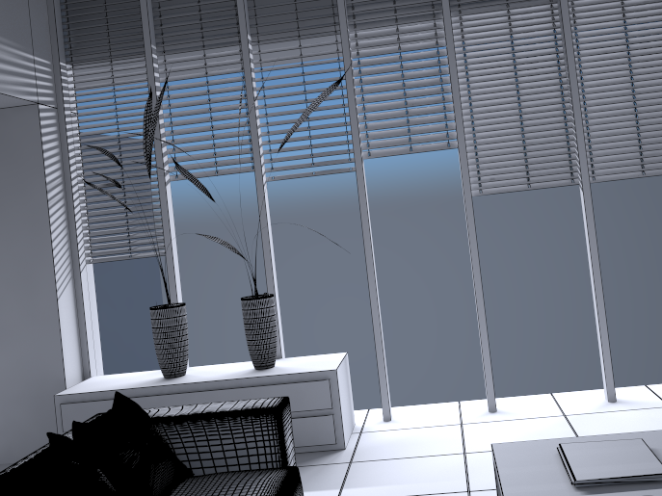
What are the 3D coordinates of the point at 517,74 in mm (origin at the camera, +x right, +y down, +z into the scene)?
(1191, -1104, 5324)

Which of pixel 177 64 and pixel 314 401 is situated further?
pixel 177 64

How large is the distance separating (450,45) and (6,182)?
115 inches

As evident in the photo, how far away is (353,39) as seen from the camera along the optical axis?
17.8ft

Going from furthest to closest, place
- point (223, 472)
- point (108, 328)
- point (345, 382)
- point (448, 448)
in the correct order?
point (108, 328), point (345, 382), point (448, 448), point (223, 472)

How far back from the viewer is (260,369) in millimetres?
5128

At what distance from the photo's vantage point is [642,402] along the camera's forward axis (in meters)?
5.14

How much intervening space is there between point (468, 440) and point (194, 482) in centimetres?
181

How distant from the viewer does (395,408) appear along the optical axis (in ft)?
18.7

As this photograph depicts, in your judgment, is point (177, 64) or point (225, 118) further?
point (177, 64)

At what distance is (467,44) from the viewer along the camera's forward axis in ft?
17.5

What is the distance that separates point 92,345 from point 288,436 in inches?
96.9

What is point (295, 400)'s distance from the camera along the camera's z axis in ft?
16.0

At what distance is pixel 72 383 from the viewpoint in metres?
5.48

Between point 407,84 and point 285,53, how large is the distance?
1218mm

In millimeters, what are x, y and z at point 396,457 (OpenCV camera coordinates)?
(348, 1107, 4582)

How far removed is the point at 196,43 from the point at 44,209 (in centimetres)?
151

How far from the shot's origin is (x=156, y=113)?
200 inches

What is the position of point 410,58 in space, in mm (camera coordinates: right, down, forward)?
(510, -1225, 5401)

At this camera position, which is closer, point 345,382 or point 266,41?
point 345,382

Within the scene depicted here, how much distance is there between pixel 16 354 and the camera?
541 cm

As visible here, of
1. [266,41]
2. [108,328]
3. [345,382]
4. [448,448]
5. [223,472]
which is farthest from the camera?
[108,328]

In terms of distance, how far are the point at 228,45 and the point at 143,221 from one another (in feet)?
4.27
